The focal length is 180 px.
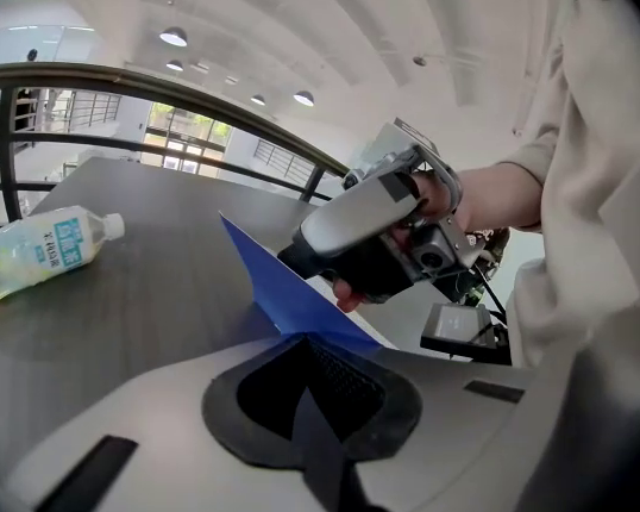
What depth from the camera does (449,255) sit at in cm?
13.4

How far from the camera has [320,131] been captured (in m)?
5.18

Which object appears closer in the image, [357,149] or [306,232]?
[306,232]

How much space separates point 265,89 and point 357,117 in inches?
164.83

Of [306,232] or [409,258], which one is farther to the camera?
[409,258]

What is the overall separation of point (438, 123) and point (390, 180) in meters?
5.03

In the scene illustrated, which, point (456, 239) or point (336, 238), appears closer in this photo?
point (336, 238)

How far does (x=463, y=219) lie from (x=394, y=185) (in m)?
0.11

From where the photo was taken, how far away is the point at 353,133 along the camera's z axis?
4526 millimetres

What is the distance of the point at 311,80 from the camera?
14.410 feet

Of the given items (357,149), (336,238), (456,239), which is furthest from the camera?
(357,149)

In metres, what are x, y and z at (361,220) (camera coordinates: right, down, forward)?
(0.022, -0.019, 0.095)

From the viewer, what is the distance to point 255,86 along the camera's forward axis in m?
4.95

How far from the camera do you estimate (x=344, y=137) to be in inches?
186.52

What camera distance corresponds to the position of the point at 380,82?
365.9cm

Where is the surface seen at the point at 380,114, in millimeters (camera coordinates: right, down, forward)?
(1703, -3776, 3935)

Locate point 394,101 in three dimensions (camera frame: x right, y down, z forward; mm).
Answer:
(2055, -4009, 3616)

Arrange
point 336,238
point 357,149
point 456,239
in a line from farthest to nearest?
1. point 357,149
2. point 456,239
3. point 336,238

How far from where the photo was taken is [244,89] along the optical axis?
4940 millimetres

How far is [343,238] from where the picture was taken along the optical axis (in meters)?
0.09

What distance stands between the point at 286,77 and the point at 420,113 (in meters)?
4.71

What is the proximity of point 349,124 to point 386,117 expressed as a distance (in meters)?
1.16

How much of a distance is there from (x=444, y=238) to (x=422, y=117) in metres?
5.16
